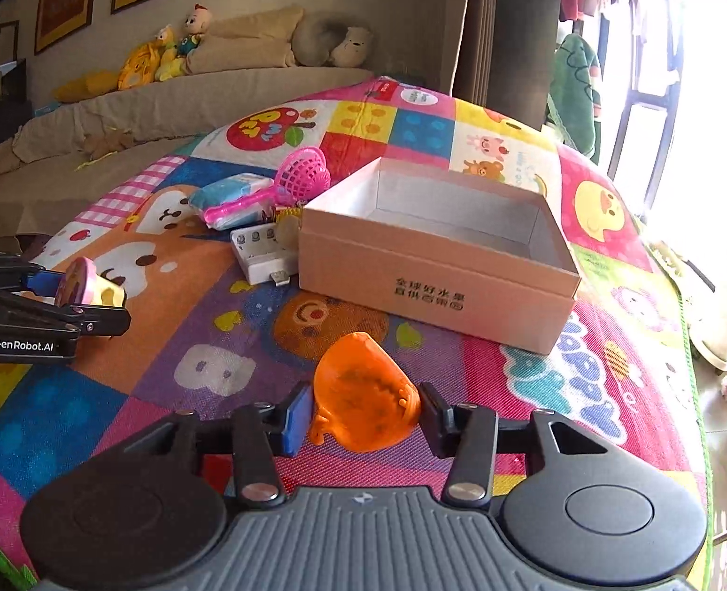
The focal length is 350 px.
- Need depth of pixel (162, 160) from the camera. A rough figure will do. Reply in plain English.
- 46cm, roughly.
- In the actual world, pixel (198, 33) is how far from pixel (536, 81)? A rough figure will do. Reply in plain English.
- approx 140cm
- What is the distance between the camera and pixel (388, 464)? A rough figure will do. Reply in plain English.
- Around 16cm.
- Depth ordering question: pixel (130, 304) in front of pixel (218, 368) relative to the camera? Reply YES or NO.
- NO.
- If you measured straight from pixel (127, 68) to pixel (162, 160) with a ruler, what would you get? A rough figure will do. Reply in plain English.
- That's roughly 151cm.
